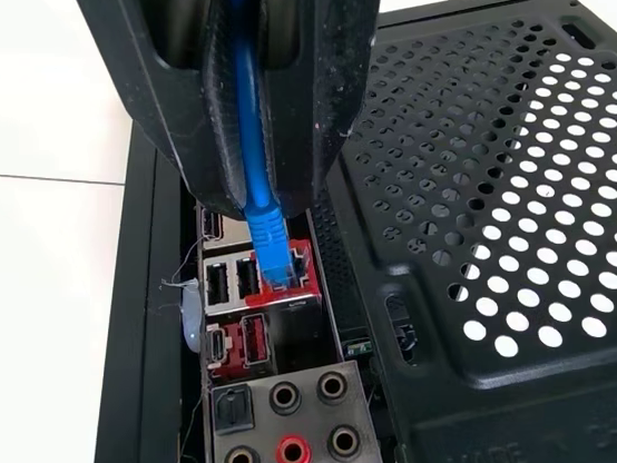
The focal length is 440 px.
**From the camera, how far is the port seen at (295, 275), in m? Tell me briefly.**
Around 0.115 meters.

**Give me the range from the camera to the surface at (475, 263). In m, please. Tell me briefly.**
Roughly 0.114 meters.

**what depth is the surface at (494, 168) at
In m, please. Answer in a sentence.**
It's 0.132 meters away.

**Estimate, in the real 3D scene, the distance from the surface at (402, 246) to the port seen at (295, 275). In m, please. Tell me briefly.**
Somewhere around 0.031 meters.

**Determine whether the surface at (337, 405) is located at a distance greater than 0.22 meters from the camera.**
no

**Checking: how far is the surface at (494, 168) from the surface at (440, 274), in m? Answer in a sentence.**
My estimate is 0.042 meters.

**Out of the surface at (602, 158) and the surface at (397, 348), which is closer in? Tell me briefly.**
The surface at (397, 348), I think.

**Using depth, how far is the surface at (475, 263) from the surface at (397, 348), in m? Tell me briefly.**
Straight line: 0.032 meters.

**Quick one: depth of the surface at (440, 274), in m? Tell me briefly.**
Depth: 0.114 meters.

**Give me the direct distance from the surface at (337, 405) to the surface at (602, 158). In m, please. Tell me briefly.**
Approximately 0.105 meters.

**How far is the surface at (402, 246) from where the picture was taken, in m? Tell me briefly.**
0.121 meters from the camera.

